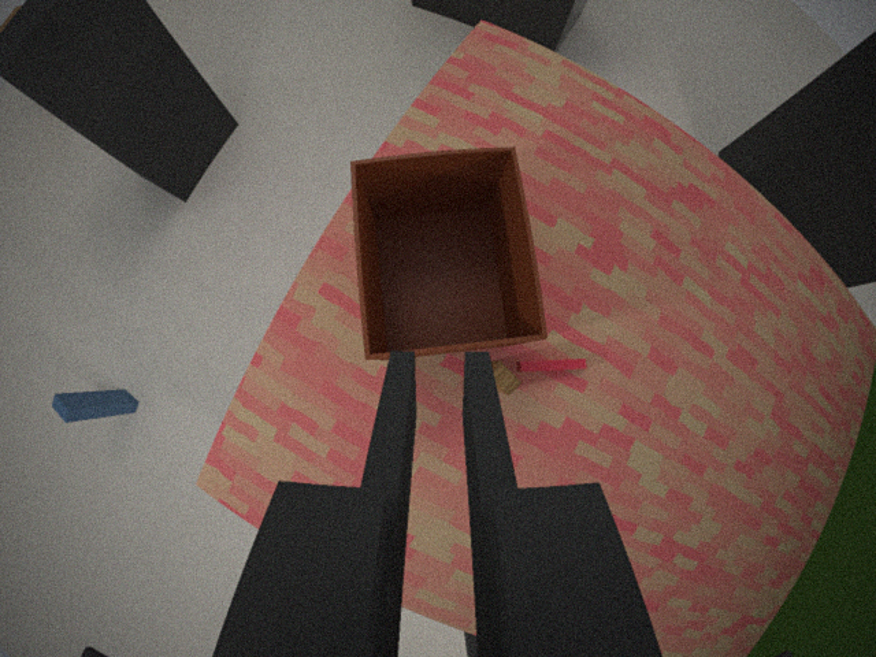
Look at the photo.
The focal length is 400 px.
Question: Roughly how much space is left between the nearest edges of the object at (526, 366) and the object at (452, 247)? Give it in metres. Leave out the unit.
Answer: 0.021

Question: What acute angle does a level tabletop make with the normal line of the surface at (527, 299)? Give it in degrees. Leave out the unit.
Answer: 0

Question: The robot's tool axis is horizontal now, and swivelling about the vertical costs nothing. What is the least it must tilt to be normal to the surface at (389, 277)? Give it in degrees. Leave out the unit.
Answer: 90

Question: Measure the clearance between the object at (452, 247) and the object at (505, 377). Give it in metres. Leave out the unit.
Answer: 0.015

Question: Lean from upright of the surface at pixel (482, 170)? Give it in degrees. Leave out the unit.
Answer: 0

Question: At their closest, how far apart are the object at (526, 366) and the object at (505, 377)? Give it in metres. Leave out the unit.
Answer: 0.013

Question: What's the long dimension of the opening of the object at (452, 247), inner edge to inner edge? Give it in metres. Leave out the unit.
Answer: 0.170

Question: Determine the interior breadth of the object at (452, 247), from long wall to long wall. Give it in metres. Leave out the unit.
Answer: 0.143

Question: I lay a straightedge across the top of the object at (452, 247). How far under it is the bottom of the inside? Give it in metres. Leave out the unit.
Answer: 0.150

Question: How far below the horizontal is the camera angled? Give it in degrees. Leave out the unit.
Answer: 85

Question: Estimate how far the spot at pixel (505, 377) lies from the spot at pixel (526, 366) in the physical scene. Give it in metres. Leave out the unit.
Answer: 0.052

